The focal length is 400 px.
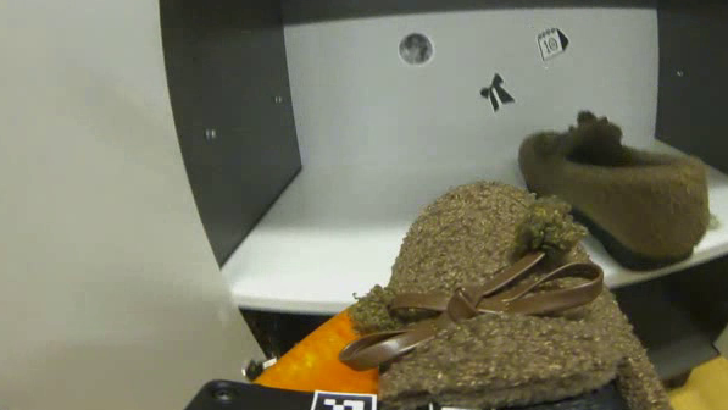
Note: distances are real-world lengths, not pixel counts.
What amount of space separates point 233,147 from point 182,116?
0.283 ft

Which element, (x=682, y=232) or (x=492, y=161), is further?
(x=492, y=161)

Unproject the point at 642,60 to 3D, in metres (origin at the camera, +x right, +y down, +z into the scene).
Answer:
(0.386, -0.208, 0.404)

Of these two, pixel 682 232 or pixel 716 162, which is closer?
pixel 682 232

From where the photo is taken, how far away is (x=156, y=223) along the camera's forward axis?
22.9 cm

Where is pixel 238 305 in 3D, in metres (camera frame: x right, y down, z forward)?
(-0.107, 0.102, 0.315)

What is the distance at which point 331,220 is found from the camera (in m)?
0.39

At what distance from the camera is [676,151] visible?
384mm

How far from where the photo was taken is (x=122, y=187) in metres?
0.20

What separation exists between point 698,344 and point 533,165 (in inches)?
13.25

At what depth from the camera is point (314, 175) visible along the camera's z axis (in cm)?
50.3

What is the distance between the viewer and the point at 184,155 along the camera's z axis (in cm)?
27.0

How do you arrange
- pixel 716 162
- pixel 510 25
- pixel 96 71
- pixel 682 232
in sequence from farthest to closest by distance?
pixel 510 25 → pixel 716 162 → pixel 682 232 → pixel 96 71

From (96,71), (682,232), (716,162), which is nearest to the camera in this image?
(96,71)

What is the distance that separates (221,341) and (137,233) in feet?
0.43

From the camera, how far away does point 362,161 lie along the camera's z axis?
20.47 inches

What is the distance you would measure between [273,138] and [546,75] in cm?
35.6

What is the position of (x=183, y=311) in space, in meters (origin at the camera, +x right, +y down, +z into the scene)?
(-0.127, 0.092, 0.249)

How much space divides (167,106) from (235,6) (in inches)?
6.32

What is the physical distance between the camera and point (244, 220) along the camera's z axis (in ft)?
1.21

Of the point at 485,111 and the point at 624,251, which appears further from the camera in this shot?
the point at 485,111

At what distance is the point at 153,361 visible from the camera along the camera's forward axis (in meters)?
0.20

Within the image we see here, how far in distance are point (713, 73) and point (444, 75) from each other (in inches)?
13.20
